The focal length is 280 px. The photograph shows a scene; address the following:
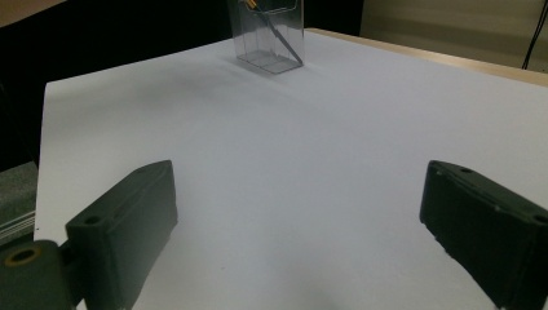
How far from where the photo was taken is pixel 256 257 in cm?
17.7

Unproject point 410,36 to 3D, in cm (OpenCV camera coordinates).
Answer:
(69.0, -59.4, 140.7)

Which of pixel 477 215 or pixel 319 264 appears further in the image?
pixel 319 264

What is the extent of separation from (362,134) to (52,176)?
0.990ft

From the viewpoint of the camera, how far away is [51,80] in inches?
37.87

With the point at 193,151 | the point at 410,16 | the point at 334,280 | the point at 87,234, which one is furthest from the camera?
the point at 410,16

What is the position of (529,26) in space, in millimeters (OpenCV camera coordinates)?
(996, -499, 1090)

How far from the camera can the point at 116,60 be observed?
963mm

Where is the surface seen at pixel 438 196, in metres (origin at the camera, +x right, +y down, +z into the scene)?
(0.047, 0.012, 0.079)

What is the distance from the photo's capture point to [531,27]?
3.569 feet

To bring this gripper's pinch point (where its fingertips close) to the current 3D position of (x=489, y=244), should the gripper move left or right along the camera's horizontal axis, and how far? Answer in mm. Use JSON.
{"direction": "right", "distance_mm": 41}

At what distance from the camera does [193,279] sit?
170 mm

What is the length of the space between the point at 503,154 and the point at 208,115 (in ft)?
0.959

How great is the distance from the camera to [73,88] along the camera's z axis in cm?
45.3

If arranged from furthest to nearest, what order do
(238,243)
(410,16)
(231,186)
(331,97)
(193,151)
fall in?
(410,16)
(331,97)
(193,151)
(231,186)
(238,243)

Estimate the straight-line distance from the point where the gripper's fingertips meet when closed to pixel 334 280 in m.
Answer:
0.085

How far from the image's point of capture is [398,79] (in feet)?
1.200

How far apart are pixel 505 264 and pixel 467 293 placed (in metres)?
0.111

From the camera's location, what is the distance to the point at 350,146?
26.1 cm

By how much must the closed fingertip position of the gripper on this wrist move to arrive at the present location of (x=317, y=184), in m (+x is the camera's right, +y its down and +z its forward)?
(0.026, 0.017, 0.112)

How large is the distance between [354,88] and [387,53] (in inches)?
5.58

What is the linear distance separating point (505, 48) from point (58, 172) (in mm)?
1551

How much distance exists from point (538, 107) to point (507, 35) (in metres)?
1.192

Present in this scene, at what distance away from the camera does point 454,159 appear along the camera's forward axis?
0.756 feet

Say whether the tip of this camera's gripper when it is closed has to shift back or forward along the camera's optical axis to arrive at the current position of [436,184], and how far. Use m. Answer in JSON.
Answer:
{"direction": "back", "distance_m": 0.033}
